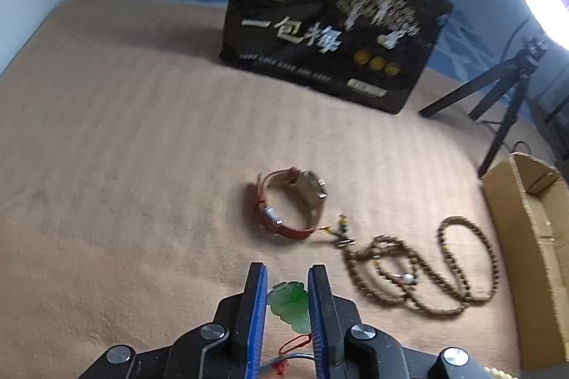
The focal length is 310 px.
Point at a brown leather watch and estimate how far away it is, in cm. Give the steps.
Location: (304, 183)
Endpoints: (280, 235), (296, 167)
Span in pixels = sqrt((296 - 280)^2 + (235 - 167)^2) = 70 px
True span ≈ 5.9 cm
Depth = focal length * true span / span in pixels = 310 * 5.9 / 70 = 26.1 cm
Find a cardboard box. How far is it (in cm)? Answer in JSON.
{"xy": [538, 268], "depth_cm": 22.9}
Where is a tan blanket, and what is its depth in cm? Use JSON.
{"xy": [84, 221], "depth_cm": 20.3}
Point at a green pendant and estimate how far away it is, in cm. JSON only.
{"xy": [288, 299], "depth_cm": 11.7}
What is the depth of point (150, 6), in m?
0.361
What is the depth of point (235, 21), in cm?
28.9
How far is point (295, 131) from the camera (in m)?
0.304
